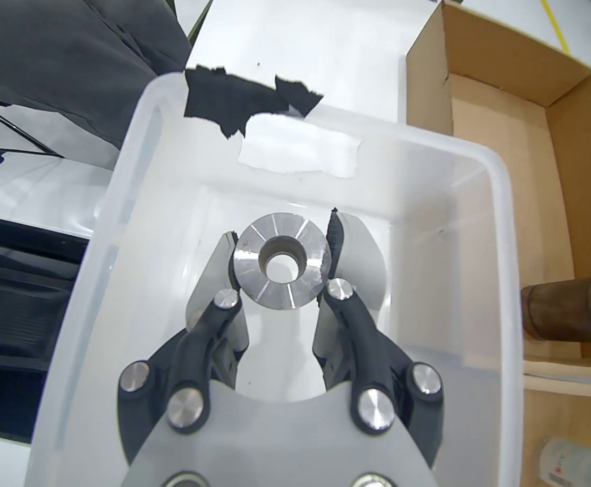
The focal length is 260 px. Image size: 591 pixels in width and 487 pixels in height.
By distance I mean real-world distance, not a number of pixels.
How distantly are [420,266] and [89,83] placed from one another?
46.9 centimetres

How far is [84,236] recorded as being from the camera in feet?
1.278

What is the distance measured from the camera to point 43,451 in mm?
77

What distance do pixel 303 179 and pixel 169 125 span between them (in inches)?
3.71

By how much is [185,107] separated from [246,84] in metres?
0.037

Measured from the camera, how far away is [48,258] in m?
0.490

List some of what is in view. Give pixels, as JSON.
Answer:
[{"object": "silver metal ring", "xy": [280, 262]}, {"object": "clear plastic bin", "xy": [497, 262]}]

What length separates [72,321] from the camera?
0.291 ft

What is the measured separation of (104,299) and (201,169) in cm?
12.6

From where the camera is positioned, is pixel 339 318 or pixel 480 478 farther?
pixel 480 478

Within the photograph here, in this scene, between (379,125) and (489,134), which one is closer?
(379,125)

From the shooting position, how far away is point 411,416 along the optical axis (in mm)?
64

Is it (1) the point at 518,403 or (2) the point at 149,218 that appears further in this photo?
(2) the point at 149,218

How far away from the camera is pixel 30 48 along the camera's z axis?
0.261m

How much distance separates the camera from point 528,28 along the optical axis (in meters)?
1.485

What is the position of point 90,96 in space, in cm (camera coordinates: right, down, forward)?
(-29.4, -21.0, 33.4)

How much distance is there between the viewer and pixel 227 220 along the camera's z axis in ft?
0.677

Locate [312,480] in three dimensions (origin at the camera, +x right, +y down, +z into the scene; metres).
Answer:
(0.003, 0.046, 0.048)
